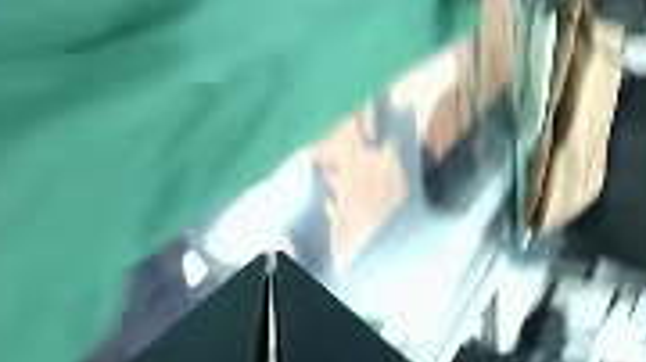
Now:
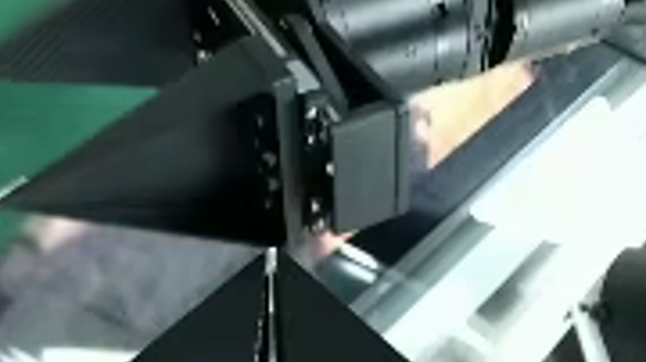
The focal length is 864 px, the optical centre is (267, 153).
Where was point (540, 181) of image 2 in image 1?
[410, 285]
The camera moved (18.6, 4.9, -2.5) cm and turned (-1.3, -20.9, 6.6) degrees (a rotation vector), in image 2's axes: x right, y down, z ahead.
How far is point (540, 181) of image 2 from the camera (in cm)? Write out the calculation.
Match in image 1: (410, 285)
Lens distortion: small
With the camera's turn undone = (410, 285) rotated by (1.3, 20.9, -6.6) degrees = (786, 243)
Disparity in x = 786 - 540 = 246 px
Pixels from centre = 786 - 267 = 519 px
Depth = (focal length × move right - pixels from centre × move ahead) / disparity = (864 × 18.6 - 519 × (-2.5)) / 246 = (16070.4 - (-1297.5)) / 246 = 17367.9 / 246 = 70.6 cm
